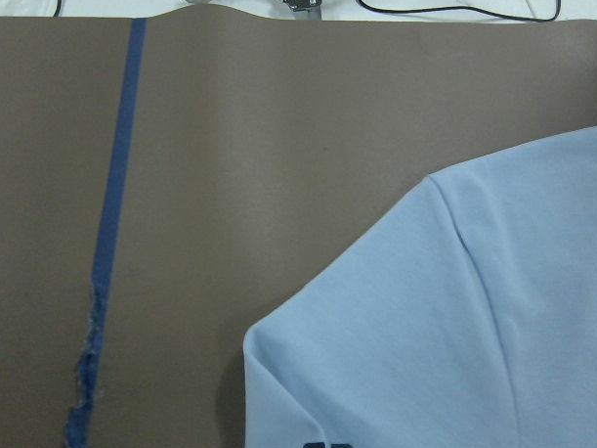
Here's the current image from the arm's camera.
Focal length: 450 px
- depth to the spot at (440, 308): 0.230m
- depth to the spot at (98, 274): 0.231m
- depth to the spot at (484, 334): 0.226m
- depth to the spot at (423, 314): 0.229m
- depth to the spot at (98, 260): 0.234m
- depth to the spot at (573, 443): 0.210m
